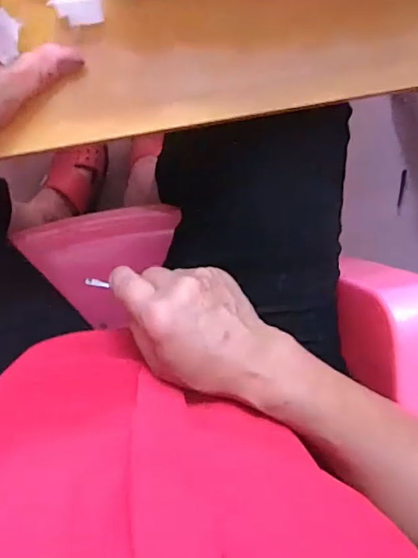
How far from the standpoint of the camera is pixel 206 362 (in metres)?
0.31

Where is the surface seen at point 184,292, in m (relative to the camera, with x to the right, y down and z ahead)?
(-0.015, 0.008, 0.311)

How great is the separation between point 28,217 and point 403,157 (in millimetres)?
617

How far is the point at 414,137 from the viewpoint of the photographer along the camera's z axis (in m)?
0.86

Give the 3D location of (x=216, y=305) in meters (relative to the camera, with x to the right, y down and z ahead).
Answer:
(0.005, 0.016, 0.319)

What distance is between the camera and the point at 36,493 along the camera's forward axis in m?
0.23

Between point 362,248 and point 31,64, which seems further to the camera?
point 362,248

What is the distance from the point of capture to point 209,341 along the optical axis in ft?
1.02

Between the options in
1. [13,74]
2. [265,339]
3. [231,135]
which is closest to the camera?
[13,74]

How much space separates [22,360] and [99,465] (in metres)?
0.15

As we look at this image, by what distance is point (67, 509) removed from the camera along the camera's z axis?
0.22 meters

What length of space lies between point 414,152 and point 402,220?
121 mm

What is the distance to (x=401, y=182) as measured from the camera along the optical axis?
863 mm

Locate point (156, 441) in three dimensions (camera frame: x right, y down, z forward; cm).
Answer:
(-2.8, 8.5, 26.8)

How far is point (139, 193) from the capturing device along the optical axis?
2.386ft

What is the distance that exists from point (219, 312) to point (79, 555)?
155 millimetres

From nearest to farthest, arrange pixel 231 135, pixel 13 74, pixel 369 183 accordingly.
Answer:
pixel 13 74 < pixel 231 135 < pixel 369 183

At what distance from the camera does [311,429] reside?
1.013 ft

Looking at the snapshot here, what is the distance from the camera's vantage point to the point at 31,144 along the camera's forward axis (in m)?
0.32

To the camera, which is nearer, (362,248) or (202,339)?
(202,339)

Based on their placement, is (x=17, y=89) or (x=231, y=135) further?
(x=231, y=135)

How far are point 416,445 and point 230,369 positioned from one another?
0.13 m

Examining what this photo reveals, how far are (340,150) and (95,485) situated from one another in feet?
1.02
